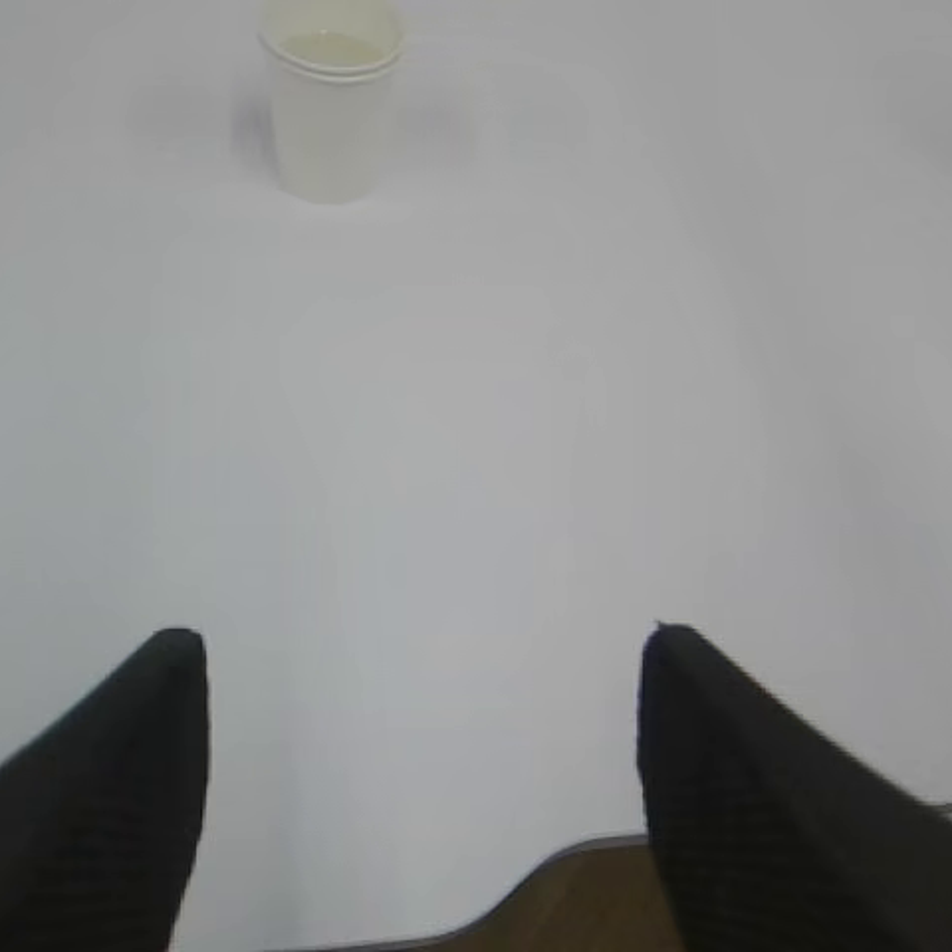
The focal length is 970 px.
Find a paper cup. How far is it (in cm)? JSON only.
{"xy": [334, 102], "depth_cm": 45.7}
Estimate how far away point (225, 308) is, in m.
0.472
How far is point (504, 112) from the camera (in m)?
0.590
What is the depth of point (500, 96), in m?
0.599
